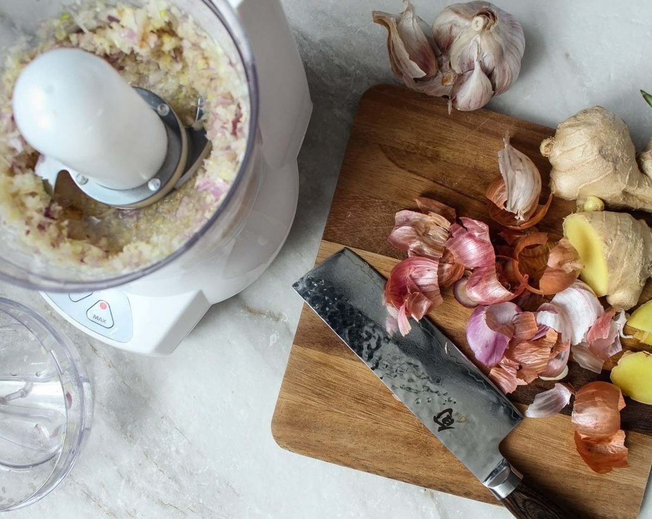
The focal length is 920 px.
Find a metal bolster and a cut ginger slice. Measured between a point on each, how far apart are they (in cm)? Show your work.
Metal bolster: at (503, 480), depth ~ 56.2 cm
Cut ginger slice: at (588, 252), depth ~ 56.0 cm
Offset in the image plane ~ 14.9 cm
Depth offset = 56.2 - 56.0 = 0.2 cm
Total distance = sqrt(offset in the image plane**2 + depth offset**2) = sqrt(14.9**2 + 0.2**2) = 14.9 cm
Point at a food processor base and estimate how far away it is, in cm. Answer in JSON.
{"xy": [205, 279], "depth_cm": 51.9}
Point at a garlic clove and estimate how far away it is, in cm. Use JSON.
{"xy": [519, 181], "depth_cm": 55.3}
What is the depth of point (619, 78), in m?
0.591
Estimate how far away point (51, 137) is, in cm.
41.2
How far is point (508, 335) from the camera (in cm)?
56.1
